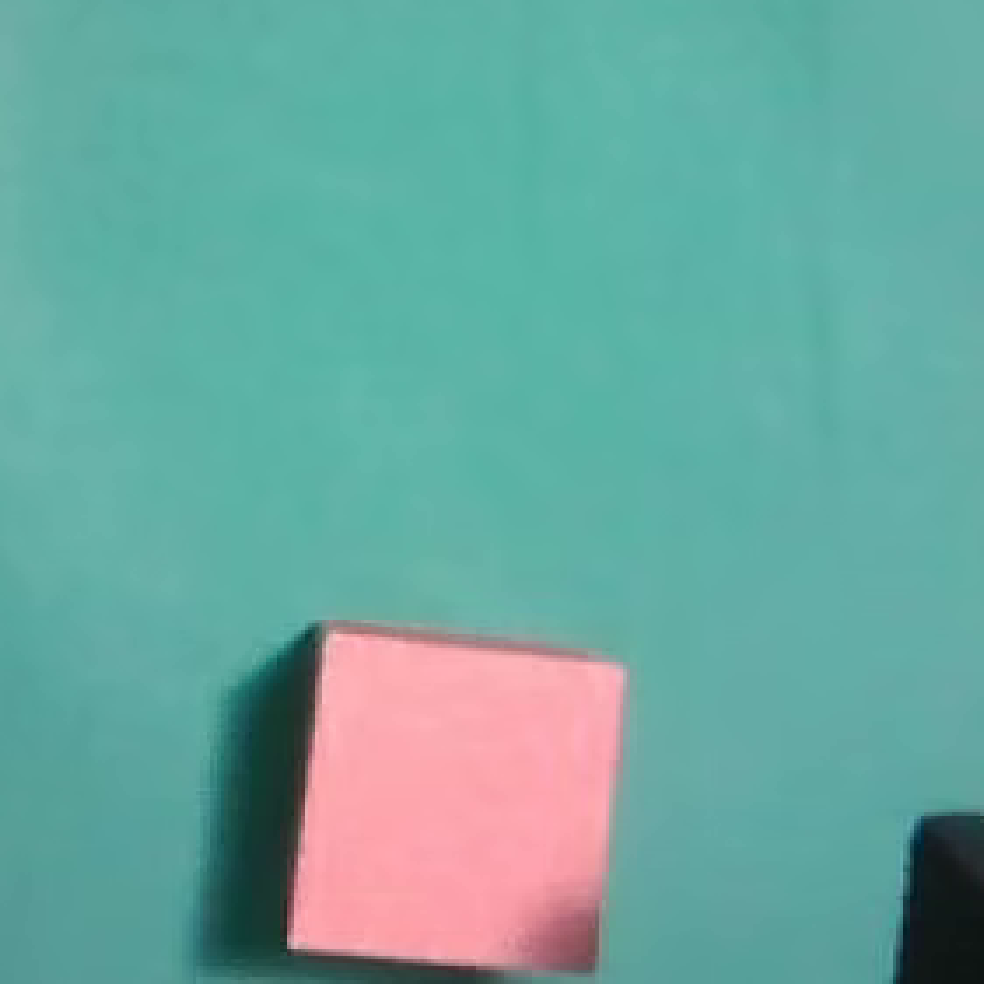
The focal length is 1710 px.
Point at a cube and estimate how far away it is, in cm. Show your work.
Position in the image: (456, 800)
Edge pixels: (441, 965), (473, 641)
Apparent span = sqrt((473 - 441)^2 + (965 - 641)^2) = 326 px
True span: about 3.0 cm
Depth = focal length * true span / apparent span = 1710 * 3.0 / 326 = 15.7 cm
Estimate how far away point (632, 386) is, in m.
0.193
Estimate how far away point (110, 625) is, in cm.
18.6
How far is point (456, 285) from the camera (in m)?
0.192
